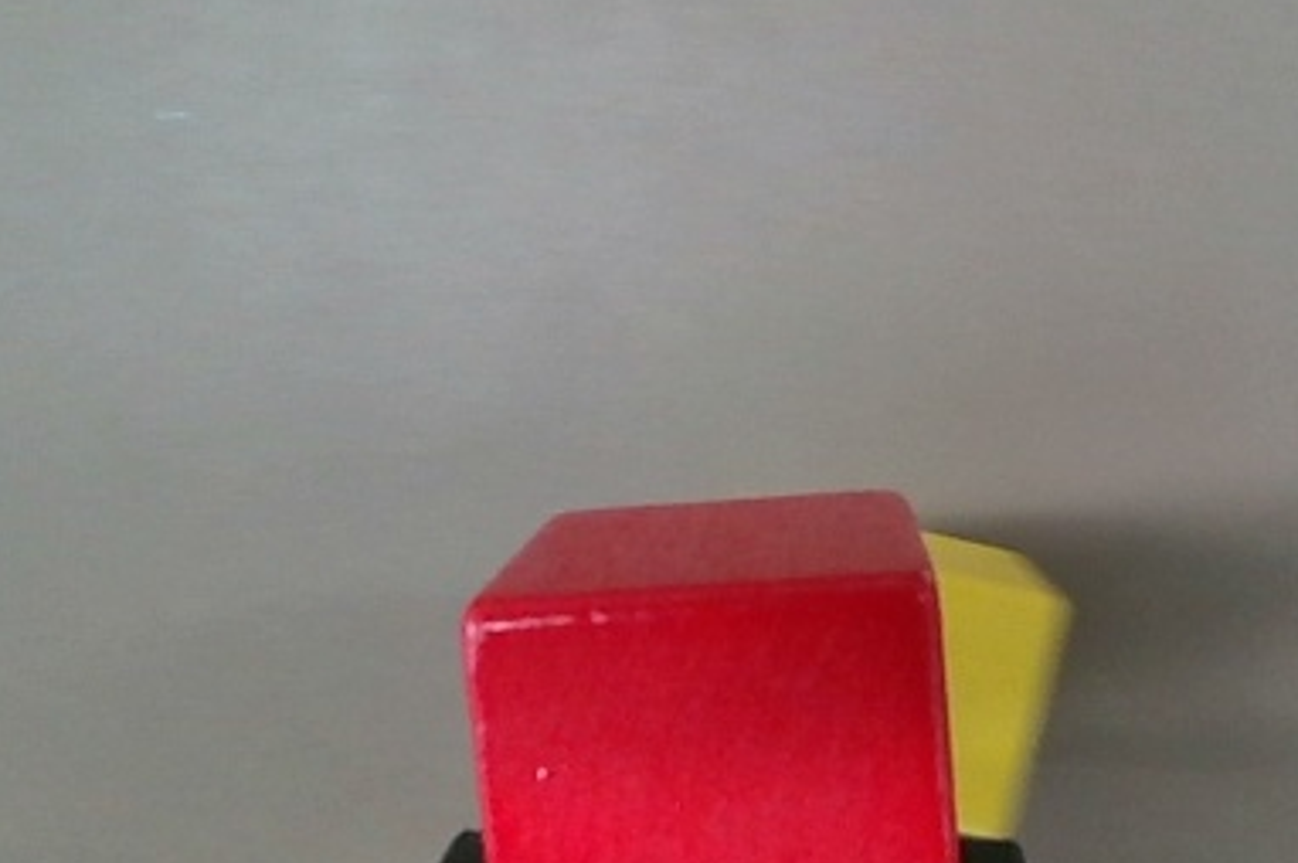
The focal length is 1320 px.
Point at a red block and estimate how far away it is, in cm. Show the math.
Pixel: (711, 762)
Edge pixels: (479, 785), (946, 745)
Span in the image = √((946 - 479)² + (785 - 745)²) = 469 px
Real span ≈ 4.7 cm
Depth = focal length · real span / span in the image = 1320 · 4.7 / 469 = 13.2 cm
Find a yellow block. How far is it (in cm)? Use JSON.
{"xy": [1000, 688], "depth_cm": 25.6}
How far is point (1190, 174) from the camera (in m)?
0.29
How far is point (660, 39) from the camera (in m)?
0.29
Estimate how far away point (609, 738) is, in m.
0.13
